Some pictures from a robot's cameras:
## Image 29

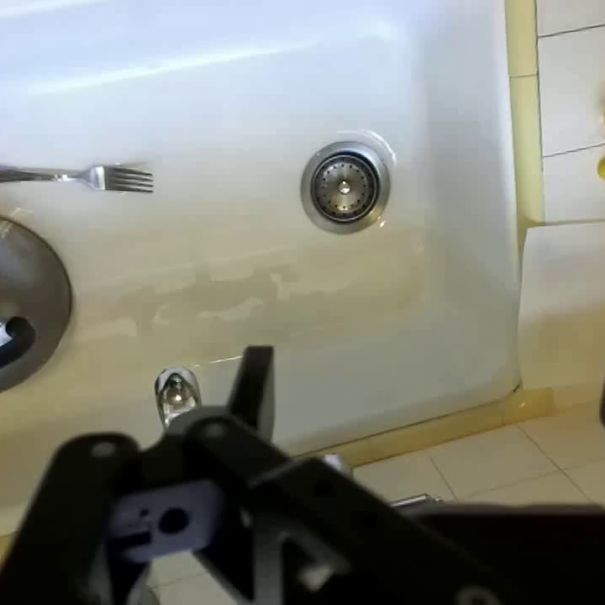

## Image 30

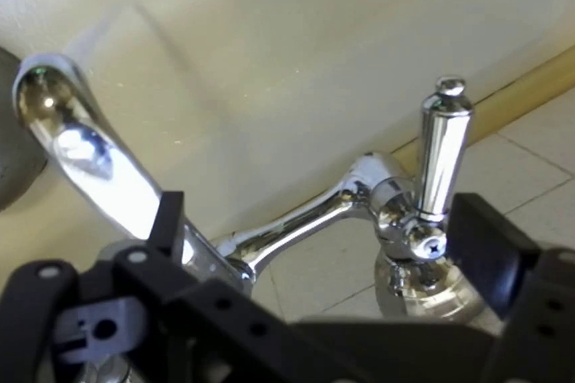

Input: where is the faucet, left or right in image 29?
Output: left
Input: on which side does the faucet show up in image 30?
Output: right
